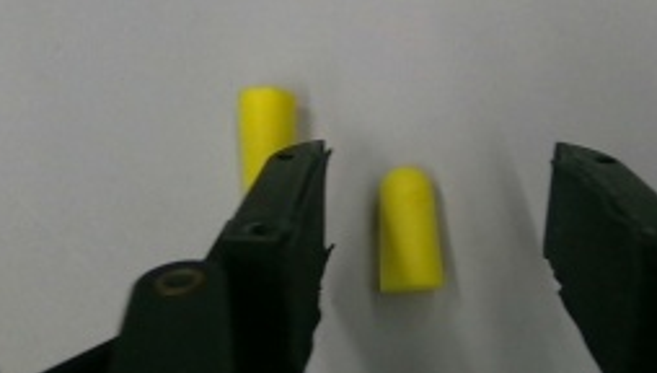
How much distance separates the camera from the point at <322, 177>? I need it in millimeters. Leave out the unit.

91

Could you work out the distance between the point at <616, 24> and the point at <441, 221>? I need it in millimeters. Leave out the unit.

60

Can you tell how far the point at <461, 97> is from the camera? I need it in millimeters. Leave out the unit.

121

What depth would a depth sensor at the camera report for the point at <363, 151>? I need it in millimeters. Leave out the unit.

122

Say whether the point at <441, 221> is located less than 200 millimeters from the camera that shot this. (Y/N)

Y

Depth reading at the point at <226, 177>? I need it in millimeters. Leave out the unit.

126

What's the distance to the point at <513, 66> from the camera position? I need it in millimeters. Leave out the unit.

121

How far does the camera sit from the point at <616, 24>? I need it in millimeters. Leave out the unit.

119

